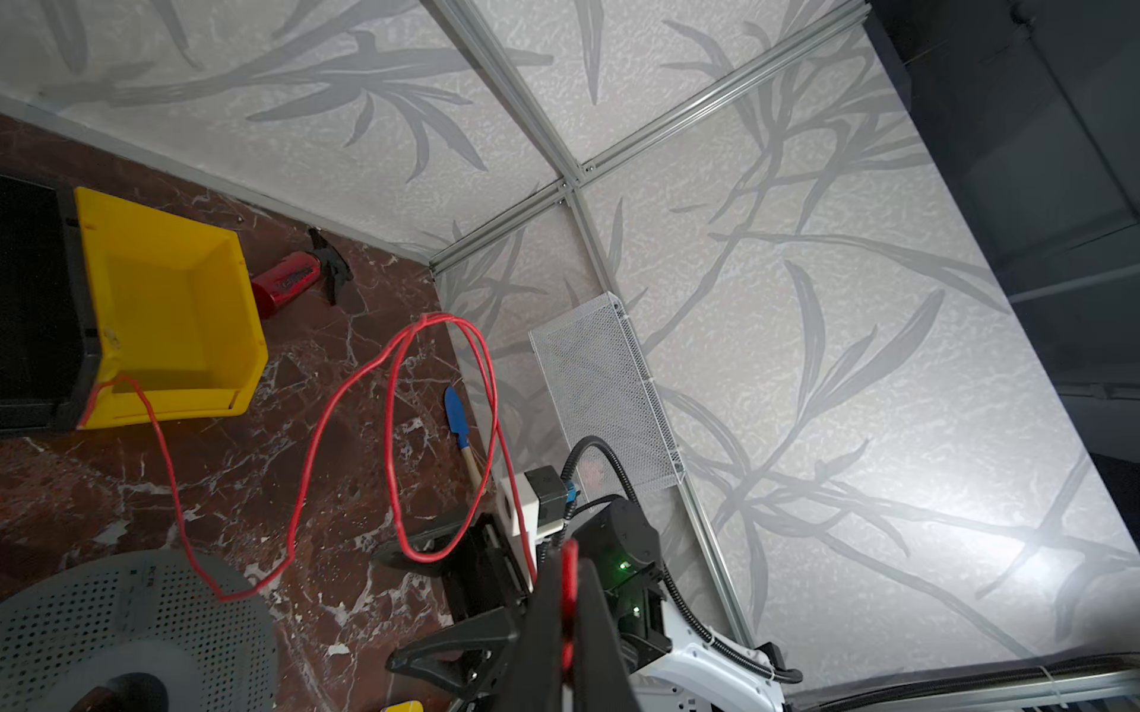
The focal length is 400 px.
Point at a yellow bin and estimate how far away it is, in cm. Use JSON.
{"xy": [168, 277], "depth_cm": 43.0}
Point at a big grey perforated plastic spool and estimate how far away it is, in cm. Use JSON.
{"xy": [124, 624], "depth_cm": 27.5}
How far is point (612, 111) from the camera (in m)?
0.734
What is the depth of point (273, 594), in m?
0.417
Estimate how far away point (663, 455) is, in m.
0.777
